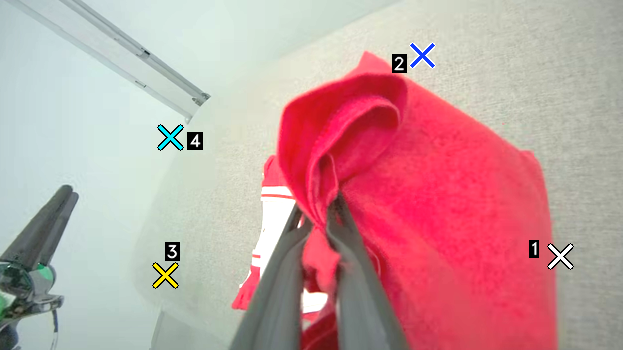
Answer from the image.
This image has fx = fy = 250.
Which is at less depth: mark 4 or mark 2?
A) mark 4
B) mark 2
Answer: B
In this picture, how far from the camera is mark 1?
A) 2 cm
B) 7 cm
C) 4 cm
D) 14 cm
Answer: D
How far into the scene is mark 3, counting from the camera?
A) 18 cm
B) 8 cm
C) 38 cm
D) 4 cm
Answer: C
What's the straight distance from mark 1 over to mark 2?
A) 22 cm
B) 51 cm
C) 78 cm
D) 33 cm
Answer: A
